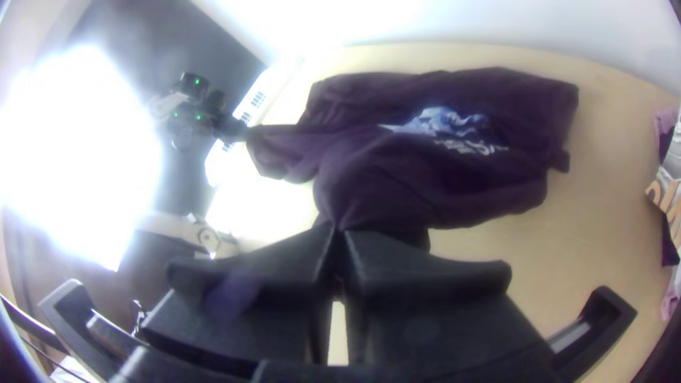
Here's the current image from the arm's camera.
Nearer to camera: point (294,200), or point (320,36)?

Point (294,200), by the look of it.

how far between point (320,36) and point (531,65)

Looks like 0.844 m.

Which of these two is further from the camera: point (399,89), point (233,239)?

The more distant is point (233,239).

i need the depth for point (531,65)

The depth is 0.315 m.

What distance separates point (433,47) from the camera?

Around 0.490 m.

